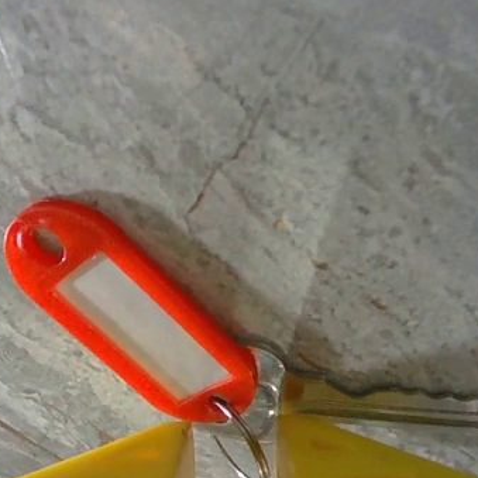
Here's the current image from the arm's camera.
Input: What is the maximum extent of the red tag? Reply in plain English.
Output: I make the red tag about 1.9 inches.
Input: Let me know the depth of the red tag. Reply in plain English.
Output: Around 3.5 inches.
